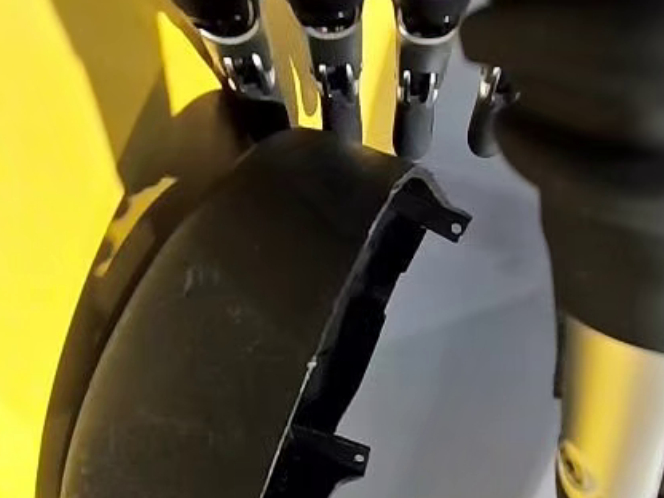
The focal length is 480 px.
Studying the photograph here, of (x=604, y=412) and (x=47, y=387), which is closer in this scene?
(x=604, y=412)

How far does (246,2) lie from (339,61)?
0.043 m

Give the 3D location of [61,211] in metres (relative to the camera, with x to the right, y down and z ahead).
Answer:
(-0.058, -0.008, 0.116)

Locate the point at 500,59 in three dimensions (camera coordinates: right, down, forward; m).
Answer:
(0.023, -0.025, 0.063)

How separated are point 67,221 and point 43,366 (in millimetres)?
34

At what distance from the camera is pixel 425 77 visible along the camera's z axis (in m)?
0.145

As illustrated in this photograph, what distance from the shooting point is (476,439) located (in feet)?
2.318

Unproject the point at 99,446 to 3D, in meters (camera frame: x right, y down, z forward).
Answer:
(-0.043, 0.037, 0.096)

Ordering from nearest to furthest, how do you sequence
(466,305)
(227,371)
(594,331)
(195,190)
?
(594,331)
(227,371)
(195,190)
(466,305)

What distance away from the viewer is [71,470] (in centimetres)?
9.8

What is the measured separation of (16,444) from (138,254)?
50mm

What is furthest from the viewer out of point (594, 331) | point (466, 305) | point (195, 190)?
point (466, 305)

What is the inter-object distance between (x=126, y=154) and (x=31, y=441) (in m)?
0.071

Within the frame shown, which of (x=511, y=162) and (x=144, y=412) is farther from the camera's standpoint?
(x=144, y=412)

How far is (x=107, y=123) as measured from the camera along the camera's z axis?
12.0 cm

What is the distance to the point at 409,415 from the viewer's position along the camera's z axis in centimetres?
72.9

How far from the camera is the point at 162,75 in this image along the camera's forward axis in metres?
0.127

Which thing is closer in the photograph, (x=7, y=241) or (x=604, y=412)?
(x=604, y=412)

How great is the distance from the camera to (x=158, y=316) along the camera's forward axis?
0.101 metres

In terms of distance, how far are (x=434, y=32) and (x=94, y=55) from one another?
3.09 inches

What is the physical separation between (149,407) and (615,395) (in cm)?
8.2

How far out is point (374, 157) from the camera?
0.423 ft

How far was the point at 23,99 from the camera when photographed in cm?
10.5
